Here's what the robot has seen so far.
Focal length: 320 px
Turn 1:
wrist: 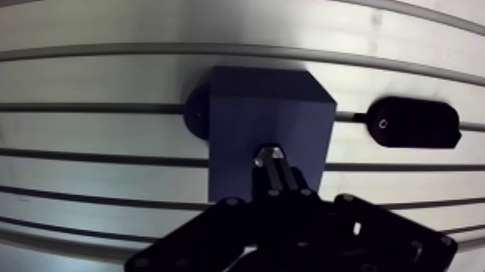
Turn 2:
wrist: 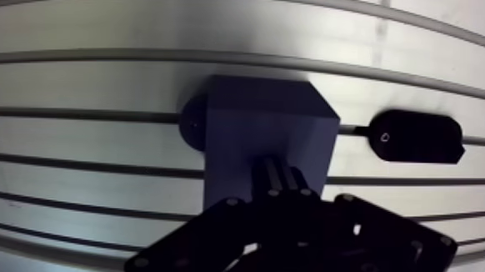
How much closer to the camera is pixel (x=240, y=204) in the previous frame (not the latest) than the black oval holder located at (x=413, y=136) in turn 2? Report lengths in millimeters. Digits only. 118
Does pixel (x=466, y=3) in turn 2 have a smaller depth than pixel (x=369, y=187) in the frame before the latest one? yes
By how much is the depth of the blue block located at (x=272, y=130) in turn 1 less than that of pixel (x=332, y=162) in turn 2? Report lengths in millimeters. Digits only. 80
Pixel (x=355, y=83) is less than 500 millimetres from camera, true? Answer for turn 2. yes
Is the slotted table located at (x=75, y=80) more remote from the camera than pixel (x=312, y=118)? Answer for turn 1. yes
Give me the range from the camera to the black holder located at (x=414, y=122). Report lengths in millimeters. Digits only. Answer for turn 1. 255
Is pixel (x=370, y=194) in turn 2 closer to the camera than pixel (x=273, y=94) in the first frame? no
